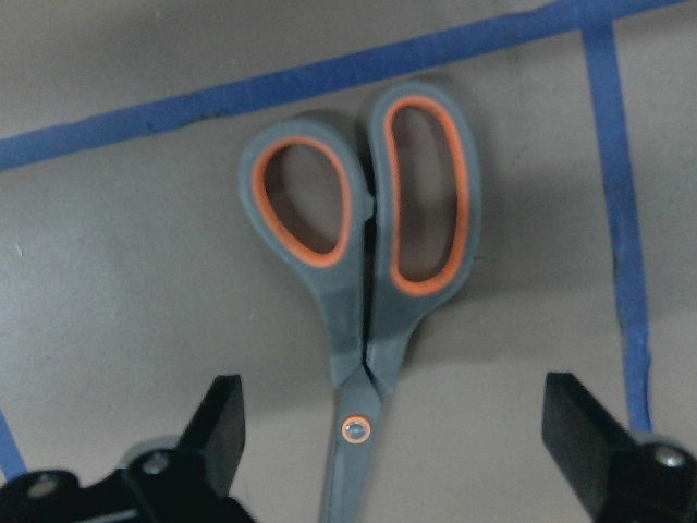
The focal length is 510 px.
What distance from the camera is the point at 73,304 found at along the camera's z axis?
0.18 meters

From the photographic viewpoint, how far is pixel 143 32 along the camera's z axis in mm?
162

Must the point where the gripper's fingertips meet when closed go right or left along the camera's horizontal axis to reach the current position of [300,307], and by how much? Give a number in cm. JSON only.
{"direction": "left", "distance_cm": 3.2}

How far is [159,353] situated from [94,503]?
0.311ft

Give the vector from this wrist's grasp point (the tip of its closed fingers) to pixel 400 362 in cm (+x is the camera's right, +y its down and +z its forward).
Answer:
(0.4, -0.3, 2.1)

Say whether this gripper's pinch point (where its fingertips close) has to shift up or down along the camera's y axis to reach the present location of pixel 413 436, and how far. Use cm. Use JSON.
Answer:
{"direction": "down", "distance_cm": 2.8}

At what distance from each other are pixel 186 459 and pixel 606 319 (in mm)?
148

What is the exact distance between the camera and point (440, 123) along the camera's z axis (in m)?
0.17

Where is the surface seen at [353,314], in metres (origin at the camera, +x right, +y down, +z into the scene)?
(-0.002, 0.018, 0.175)

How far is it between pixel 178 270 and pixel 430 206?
9.1 centimetres

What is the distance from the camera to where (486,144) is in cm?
16.9

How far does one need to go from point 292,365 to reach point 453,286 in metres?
0.07

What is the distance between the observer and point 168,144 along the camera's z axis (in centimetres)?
17.0

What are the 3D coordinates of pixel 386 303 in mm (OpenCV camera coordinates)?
(10, 15, 172)

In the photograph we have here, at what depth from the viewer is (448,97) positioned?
16.1 cm

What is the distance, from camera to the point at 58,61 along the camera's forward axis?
16.4 cm

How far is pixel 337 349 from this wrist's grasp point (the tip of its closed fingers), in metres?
0.03

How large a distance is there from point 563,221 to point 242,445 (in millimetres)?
126

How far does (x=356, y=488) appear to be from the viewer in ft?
0.64

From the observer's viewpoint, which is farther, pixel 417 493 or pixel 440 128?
pixel 417 493

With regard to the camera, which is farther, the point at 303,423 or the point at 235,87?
the point at 303,423

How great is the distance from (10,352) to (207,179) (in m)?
0.10

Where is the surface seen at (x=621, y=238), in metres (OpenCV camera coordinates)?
(0.091, -0.008, 0.176)

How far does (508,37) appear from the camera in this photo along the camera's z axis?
16.2cm
